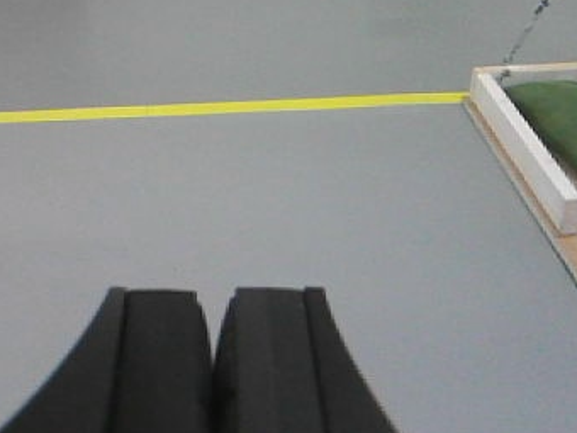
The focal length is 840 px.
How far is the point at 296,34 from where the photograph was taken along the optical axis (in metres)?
2.321

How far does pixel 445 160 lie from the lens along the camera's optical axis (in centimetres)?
179.6

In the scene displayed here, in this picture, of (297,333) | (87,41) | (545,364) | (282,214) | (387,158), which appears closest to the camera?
(297,333)

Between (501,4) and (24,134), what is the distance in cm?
145.4

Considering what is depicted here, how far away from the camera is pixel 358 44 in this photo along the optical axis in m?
2.271

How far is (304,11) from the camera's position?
2.457 meters

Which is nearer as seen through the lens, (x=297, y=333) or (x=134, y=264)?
(x=297, y=333)

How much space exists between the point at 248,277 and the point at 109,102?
2.456ft

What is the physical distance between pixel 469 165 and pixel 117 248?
75.0cm

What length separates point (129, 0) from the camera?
8.264ft

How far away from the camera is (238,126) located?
1910 millimetres

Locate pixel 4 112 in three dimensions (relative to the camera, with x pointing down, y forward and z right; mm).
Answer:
(-245, 1949, -680)

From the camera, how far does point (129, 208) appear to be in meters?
1.651

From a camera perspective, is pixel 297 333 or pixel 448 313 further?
pixel 448 313

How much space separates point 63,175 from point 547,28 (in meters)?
1.423

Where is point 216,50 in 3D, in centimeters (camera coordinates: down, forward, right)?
(-45.1, 223.6, -19.5)

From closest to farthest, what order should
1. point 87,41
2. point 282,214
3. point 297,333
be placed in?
point 297,333 < point 282,214 < point 87,41

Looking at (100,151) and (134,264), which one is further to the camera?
(100,151)

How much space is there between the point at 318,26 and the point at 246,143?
0.667 meters

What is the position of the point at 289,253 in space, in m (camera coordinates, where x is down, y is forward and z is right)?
(0.067, 1.540, 0.001)

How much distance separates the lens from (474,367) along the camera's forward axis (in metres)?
1.336

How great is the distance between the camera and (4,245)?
154.9cm

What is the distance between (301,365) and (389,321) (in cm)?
131.0
